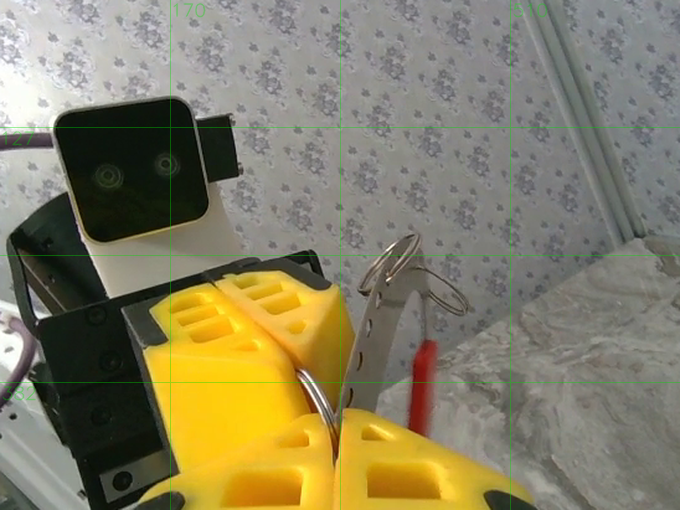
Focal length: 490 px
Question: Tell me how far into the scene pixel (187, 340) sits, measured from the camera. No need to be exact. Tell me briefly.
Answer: Depth: 11 centimeters.

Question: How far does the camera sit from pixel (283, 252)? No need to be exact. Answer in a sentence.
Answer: Its depth is about 74 centimeters.

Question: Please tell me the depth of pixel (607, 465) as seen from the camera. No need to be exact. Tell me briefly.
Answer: 44 centimeters from the camera.

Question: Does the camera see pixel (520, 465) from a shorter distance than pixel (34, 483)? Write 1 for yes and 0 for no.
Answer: 0

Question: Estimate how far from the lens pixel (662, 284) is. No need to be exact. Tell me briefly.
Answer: 65 centimeters, roughly.

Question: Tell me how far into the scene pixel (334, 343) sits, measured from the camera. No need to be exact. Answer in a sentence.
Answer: The camera is 11 centimeters from pixel (334, 343).

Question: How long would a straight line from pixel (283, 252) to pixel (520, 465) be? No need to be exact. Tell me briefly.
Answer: Just about 42 centimeters.

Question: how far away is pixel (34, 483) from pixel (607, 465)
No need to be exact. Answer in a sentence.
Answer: My estimate is 50 centimeters.

